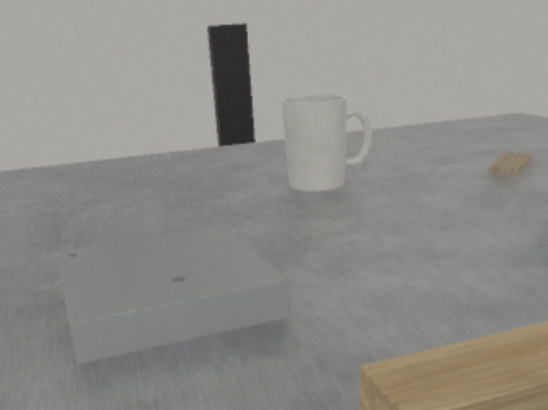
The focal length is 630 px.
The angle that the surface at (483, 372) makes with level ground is 0 deg.
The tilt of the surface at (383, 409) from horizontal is 90 deg.
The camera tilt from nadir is 74 deg.
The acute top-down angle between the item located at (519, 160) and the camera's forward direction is 31 deg.
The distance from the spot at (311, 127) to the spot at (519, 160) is 0.282 meters.
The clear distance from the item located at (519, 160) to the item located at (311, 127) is 0.150 meters.
